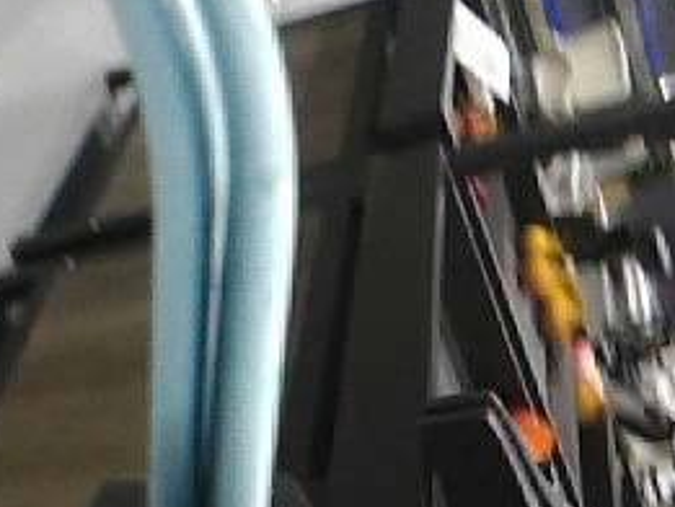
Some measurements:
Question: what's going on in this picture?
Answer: it's a blurry, tilted view with a light blue curved object up close, black frames or shelving behind it, and a clutter of items on the right, some of them orange and yellow.

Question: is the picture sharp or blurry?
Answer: it's pretty blurry, especially the cluttered stuff on the right.

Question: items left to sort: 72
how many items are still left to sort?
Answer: there are 72 items left to sort.

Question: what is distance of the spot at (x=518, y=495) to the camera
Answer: 38.4 cm

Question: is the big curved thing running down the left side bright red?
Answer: no, it's light blue

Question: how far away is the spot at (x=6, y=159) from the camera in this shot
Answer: 212.4 cm

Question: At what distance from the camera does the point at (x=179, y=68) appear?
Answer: 9.1 cm

